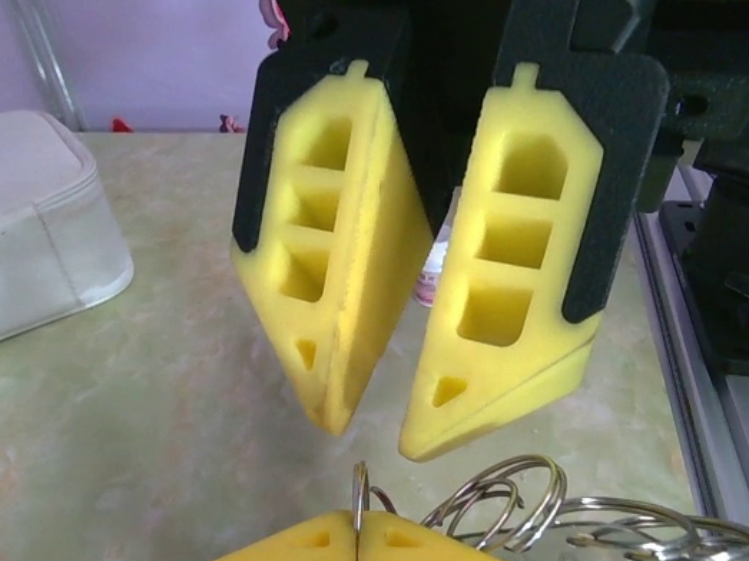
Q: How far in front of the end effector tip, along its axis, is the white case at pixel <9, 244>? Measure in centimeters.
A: To be level with the white case at pixel <9, 244>, the gripper must still advance 27.4 cm.
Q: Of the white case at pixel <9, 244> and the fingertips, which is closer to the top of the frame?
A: The white case at pixel <9, 244> is closer to the top edge than the fingertips.
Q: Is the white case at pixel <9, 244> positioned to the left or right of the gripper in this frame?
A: The side of the gripper that the white case at pixel <9, 244> is on is the left.
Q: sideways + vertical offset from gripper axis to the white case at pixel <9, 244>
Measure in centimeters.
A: To line the gripper up with the white case at pixel <9, 244> in its own frame, it should move 23.0 cm left and 5.7 cm down.
